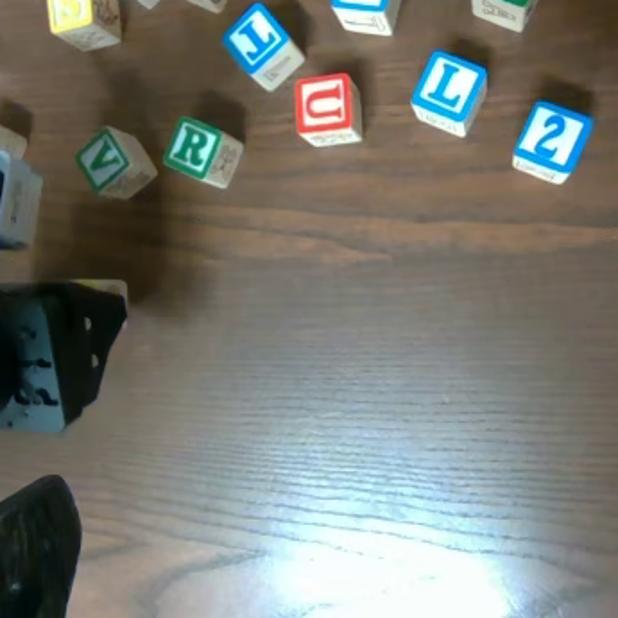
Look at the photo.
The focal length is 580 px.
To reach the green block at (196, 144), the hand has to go left.
